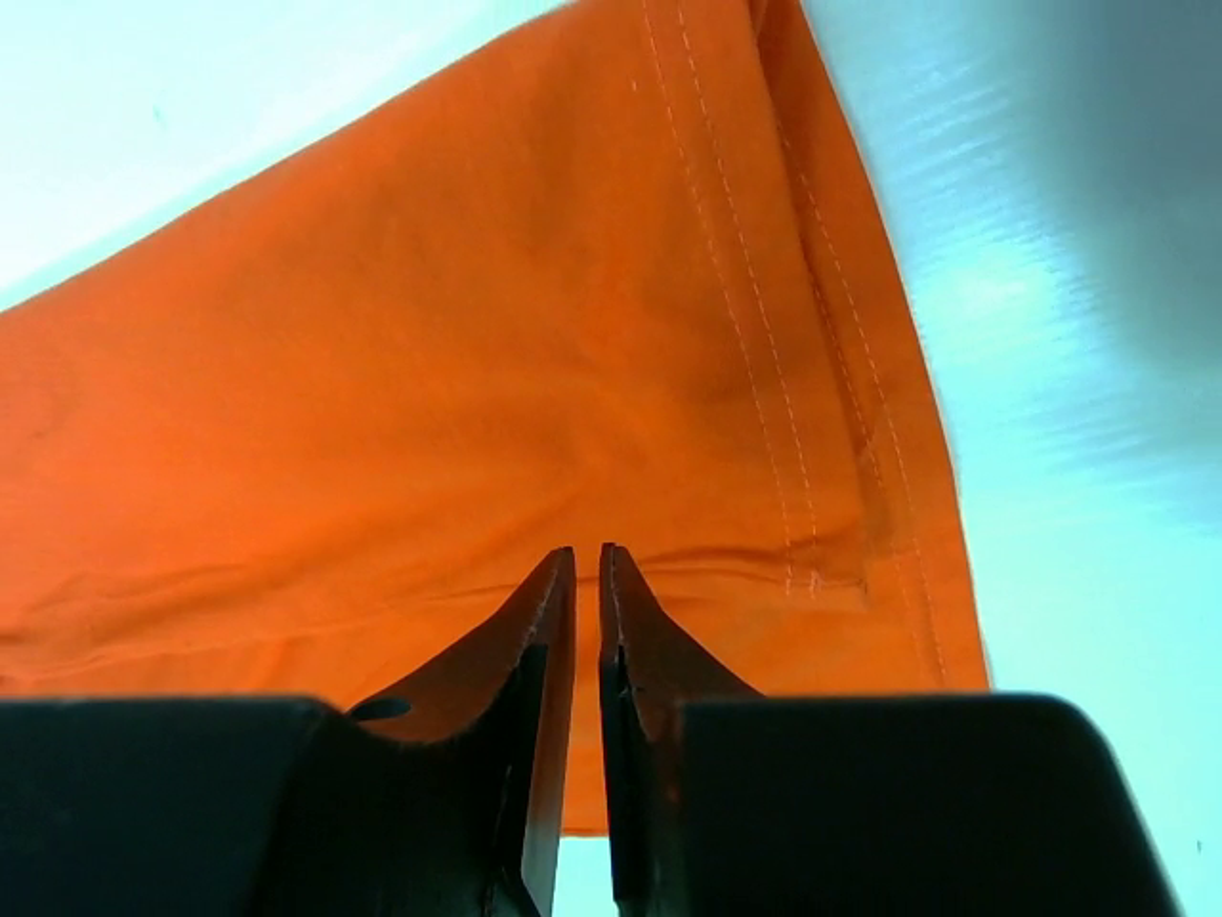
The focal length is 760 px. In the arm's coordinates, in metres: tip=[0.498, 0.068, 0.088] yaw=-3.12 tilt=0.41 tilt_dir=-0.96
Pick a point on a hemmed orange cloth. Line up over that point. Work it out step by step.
Hemmed orange cloth: pixel (478, 383)
Going straight down, the gripper lands at: (641, 439)
Offset right in the image: about -0.041 m
Offset up in the image: about 0.013 m
Image right, in the arm's axes = (cos(yaw), sin(yaw)) = (cos(-3.12), sin(-3.12)) = (-1.000, -0.022)
Image up, in the arm's axes = (-sin(yaw), cos(yaw)) = (0.022, -1.000)
Move = offset right * image right + offset up * image up = -0.041 * (-1.000, -0.022) + 0.013 * (0.022, -1.000) = (0.041, -0.012) m
Target = tip + move = (0.498, 0.068) + (0.041, -0.012) = (0.539, 0.056) m
Length of the move = sqrt(0.041^2 + (-0.012)^2) = 0.043 m
Lined up already (within 0.02 m)? 0.043 >= 0.02, so no
